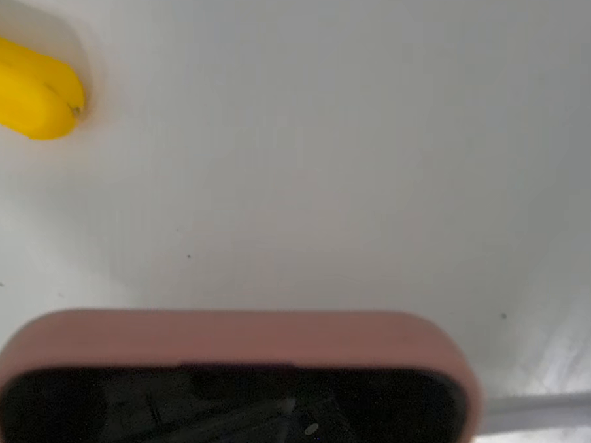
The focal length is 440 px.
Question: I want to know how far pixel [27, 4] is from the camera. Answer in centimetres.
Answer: Close to 10.5 cm.

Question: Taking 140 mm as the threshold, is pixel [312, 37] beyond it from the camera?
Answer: no

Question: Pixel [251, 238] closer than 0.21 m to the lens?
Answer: yes

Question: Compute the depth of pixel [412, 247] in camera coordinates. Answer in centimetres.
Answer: Maybe 9.9 cm.

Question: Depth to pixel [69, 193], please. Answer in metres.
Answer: Maybe 0.118 m.

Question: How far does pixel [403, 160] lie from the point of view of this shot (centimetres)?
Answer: I'd estimate 9.4 cm.

